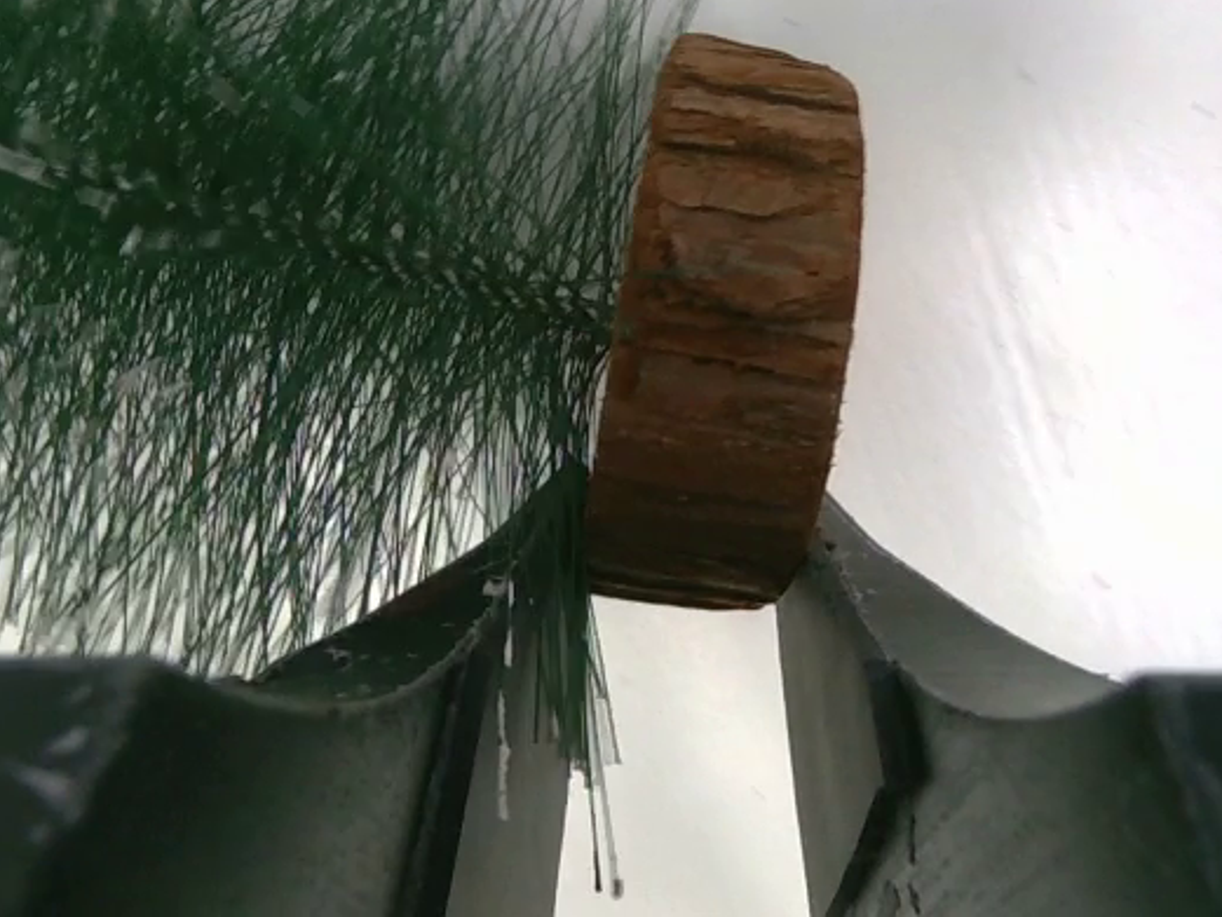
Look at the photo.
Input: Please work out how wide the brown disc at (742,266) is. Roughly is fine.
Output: Probably around 3cm.
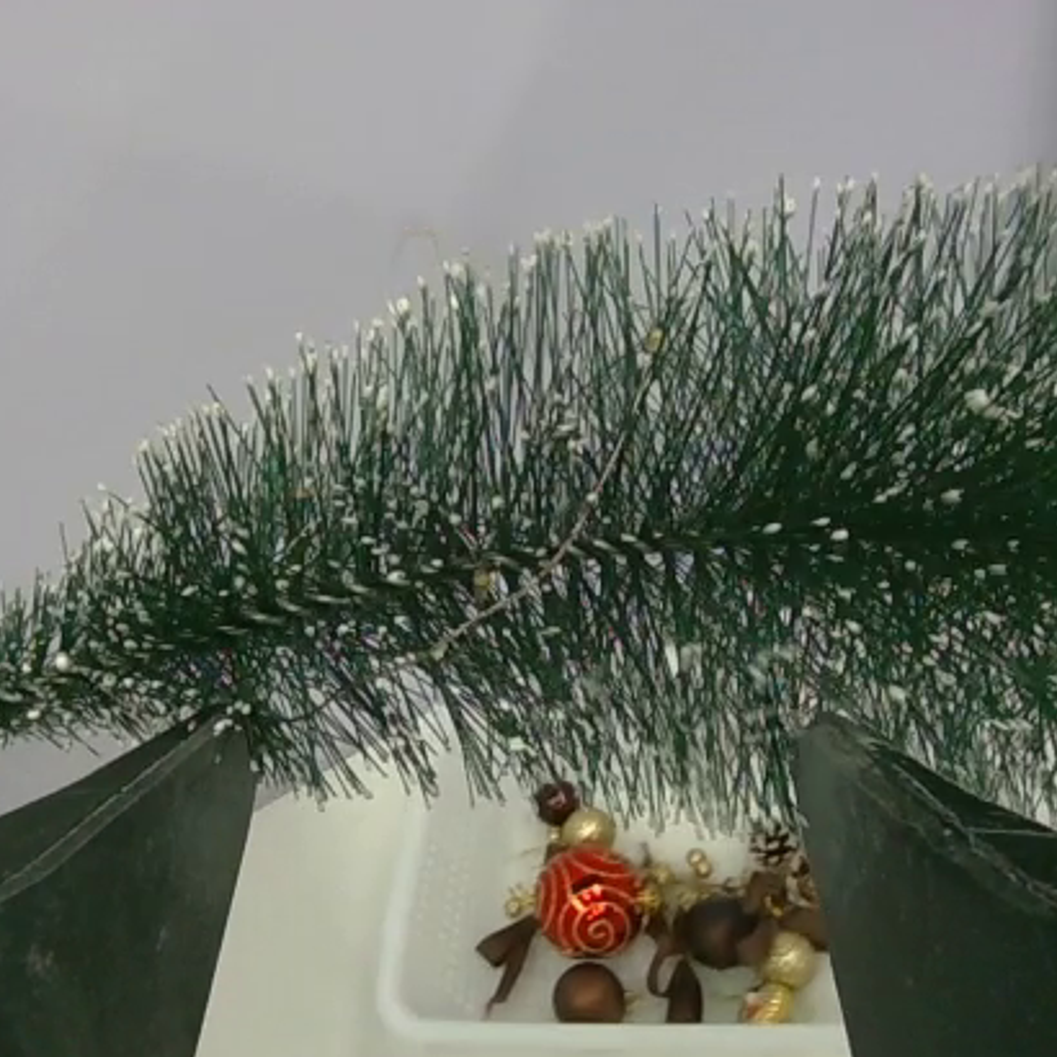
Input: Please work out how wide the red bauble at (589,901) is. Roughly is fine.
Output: Probably around 7cm.
